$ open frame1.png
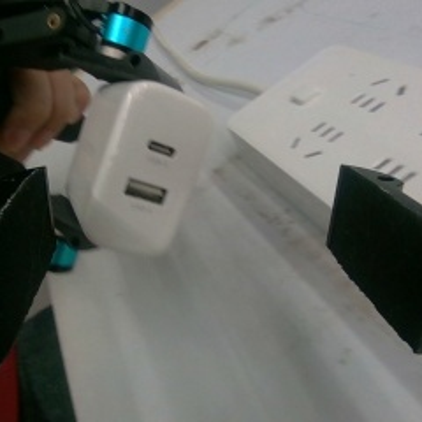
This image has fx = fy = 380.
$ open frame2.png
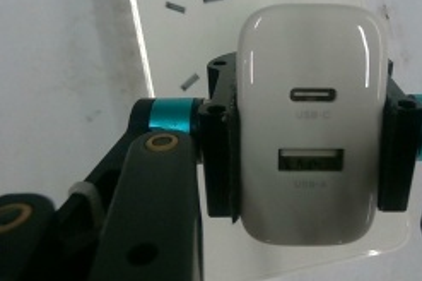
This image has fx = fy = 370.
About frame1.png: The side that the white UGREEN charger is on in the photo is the left.
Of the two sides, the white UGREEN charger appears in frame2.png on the right.
